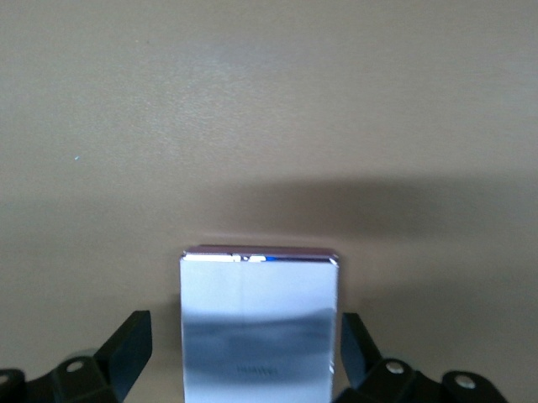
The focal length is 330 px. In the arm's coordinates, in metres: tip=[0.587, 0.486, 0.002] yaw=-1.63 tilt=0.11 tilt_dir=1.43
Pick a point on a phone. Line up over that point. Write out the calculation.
Phone: at (259, 323)
Going straight down, the gripper lands at: (249, 321)
Error right in the picture ~ 0.007 m
Error up in the picture ~ 0.003 m
Picture right, in the arm's axes = (cos(yaw), sin(yaw)) = (cos(-1.63), sin(-1.63)) = (-0.059, -0.998)
Picture up, in the arm's axes = (-sin(yaw), cos(yaw)) = (0.998, -0.059)
Move = error right * picture right + error up * picture up = 0.007 * (-0.059, -0.998) + 0.003 * (0.998, -0.059) = (0.003, -0.007) m
New position = tip + move = (0.587, 0.486) + (0.003, -0.007) = (0.590, 0.479) m
Length of the move = sqrt(0.003**2 + (-0.007)**2) = 0.008 m
Already lined up (within 0.02 m)? 0.008 < 0.02, so yes
